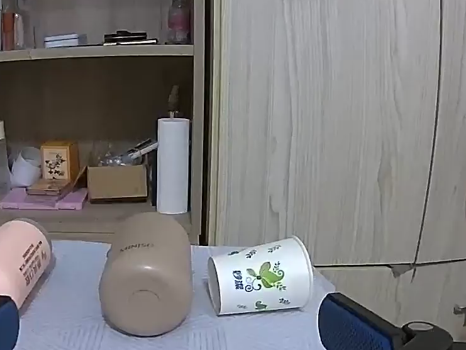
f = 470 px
Viewed from the camera, which direction does the beige MINISO tumbler move if it trades places with the pink cup: right or left?
[1] left
[2] right
-> 1
If the pink cup were pushed straight toward the beige MINISO tumbler, which way would it move from the camera's view, right or left?
[1] left
[2] right
-> 2
